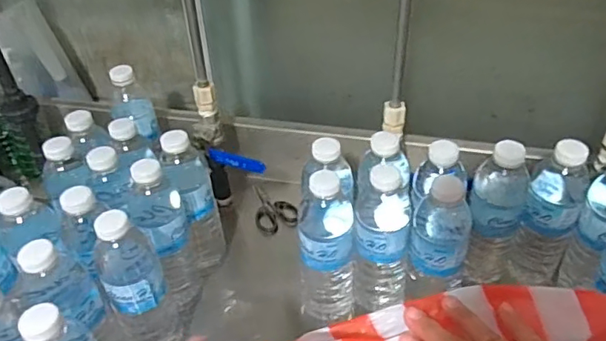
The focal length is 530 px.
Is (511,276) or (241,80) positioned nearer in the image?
(511,276)

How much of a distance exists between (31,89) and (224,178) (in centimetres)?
36.9

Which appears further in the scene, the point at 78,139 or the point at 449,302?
the point at 78,139

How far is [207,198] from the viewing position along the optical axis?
0.65 metres

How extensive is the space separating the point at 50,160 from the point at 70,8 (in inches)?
16.76

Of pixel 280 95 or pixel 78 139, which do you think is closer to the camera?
pixel 78 139

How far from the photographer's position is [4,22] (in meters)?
0.82

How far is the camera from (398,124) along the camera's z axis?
2.108 ft

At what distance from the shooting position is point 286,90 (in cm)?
87.9

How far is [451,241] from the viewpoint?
0.54m

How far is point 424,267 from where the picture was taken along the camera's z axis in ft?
1.84

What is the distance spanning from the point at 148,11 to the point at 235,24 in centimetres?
18.1

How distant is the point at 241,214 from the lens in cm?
82.6

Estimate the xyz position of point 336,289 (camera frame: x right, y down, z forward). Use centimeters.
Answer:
(4.2, 14.9, 66.3)

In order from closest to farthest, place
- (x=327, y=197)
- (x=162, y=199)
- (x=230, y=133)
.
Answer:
(x=327, y=197) < (x=162, y=199) < (x=230, y=133)

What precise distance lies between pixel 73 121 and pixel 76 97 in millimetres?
348

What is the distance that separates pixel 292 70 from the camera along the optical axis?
0.86m

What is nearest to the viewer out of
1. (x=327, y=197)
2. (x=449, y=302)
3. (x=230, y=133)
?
(x=449, y=302)

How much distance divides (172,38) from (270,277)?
1.448ft

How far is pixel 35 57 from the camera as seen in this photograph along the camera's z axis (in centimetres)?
86.8

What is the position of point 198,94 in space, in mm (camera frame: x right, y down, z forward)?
(-137, -99, 690)

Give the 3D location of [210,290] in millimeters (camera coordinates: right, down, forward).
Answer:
(-123, 161, 707)

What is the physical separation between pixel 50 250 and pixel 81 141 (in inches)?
8.56
